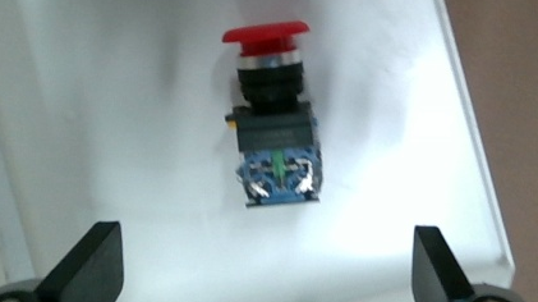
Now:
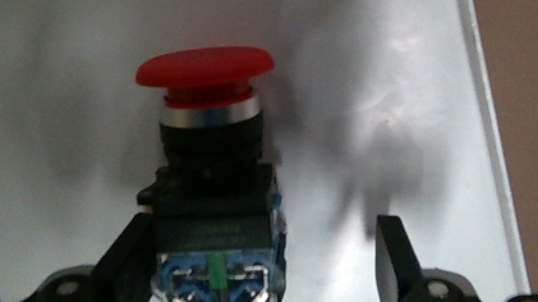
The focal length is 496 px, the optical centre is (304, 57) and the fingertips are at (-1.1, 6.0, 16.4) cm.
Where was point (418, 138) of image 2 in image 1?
[408, 81]
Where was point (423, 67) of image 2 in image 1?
[410, 32]
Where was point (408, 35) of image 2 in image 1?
[399, 11]
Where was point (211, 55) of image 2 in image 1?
[268, 25]
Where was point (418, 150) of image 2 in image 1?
[409, 90]
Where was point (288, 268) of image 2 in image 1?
[324, 169]
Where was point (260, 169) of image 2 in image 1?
[302, 103]
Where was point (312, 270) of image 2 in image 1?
[340, 176]
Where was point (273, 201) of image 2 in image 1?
[313, 121]
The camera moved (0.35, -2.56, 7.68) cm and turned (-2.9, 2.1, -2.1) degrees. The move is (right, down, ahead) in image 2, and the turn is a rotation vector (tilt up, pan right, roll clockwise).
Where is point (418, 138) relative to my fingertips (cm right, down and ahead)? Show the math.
Match in image 1: (408, 81)
Lens distortion: small
Corrected for the turn = (408, 81) rotated by (2.9, -2.1, 2.1) degrees = (389, 59)
Parallax in y = 59 - 138 = -79 px
Pixels from centre = 59 - 57 = 2 px
Depth = (focal length * move down - pixels from centre * move ahead) / parallax = (496 * (-2.56) - 2 * 7.68) / (-79) = (-1269.76 - 15.36) / (-79) = -1285.12 / (-79) = 16.3 cm
Right of the camera = (x - centre x) * depth / focal length = (418 - 304) * 16.3 / 496 = 3.7 cm
Down from the camera = (y - centre y) * depth / focal length = (138 - 57) * 16.3 / 496 = 2.7 cm
Offset = (right, down, depth) - fingertips = (3.7, 2.7, 16.3) - (-1.1, 6.0, 16.4) = (4.8, -3.3, -0.1) cm
Between the fingers? no
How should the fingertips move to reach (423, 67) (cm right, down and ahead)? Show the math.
Match in image 1: (410, 32)
Lens distortion: small
Corrected for the turn = (410, 32) rotated by (2.9, -2.1, 2.1) degrees = (393, 11)
Parallax in y = 11 - 67 = -56 px
Pixels from centre = 11 - 57 = -46 px
Depth = (focal length * move down - pixels from centre * move ahead) / parallax = (496 * (-2.56) - (-46) * 7.68) / (-56) = (-1269.76 - (-353.28)) / (-56) = -916.48 / (-56) = 16.4 cm
Right of the camera = (x - centre x) * depth / focal length = (423 - 304) * 16.4 / 496 = 3.9 cm
Down from the camera = (y - centre y) * depth / focal length = (67 - 57) * 16.4 / 496 = 0.3 cm
Offset = (right, down, depth) - fingertips = (3.9, 0.3, 16.4) - (-1.1, 6.0, 16.4) = (5.0, -5.7, 0.0) cm
Between the fingers? no
